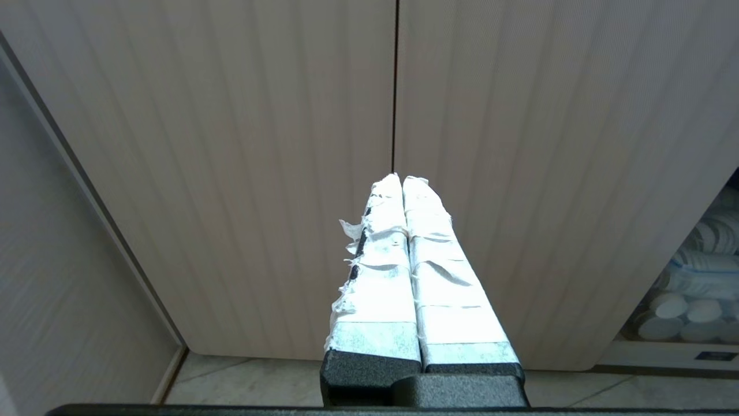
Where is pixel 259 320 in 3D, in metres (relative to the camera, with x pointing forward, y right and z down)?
(0.683, -0.201, 0.195)

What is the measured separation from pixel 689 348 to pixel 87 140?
107.7 cm

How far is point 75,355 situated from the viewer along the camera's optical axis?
0.543 m

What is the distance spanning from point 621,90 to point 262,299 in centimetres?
58.5

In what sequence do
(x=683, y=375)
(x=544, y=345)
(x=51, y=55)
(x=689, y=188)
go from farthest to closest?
(x=683, y=375) → (x=544, y=345) → (x=689, y=188) → (x=51, y=55)

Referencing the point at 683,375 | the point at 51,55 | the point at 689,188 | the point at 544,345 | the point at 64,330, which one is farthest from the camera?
the point at 683,375

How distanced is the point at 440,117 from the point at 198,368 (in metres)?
0.767

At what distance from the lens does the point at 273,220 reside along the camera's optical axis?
0.530 meters

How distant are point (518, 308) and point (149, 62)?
2.077 feet

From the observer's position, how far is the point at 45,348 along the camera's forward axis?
0.497 meters

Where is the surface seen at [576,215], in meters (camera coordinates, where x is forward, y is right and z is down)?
(0.508, 0.280, 0.004)

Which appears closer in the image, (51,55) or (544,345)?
(51,55)

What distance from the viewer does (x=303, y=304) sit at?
651 millimetres

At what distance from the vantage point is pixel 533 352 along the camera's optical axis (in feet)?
2.400

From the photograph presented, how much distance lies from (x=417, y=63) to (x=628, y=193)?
325 mm

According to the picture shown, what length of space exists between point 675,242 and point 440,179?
0.359m

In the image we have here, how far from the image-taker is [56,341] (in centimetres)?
51.2

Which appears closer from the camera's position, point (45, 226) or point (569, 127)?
point (569, 127)

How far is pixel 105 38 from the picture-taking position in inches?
14.93

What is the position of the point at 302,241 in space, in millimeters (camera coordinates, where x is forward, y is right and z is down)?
(555, -100, 42)

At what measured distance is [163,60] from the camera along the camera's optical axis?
0.392 meters

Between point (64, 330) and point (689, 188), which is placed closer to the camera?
point (689, 188)

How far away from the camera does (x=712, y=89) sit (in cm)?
39.1
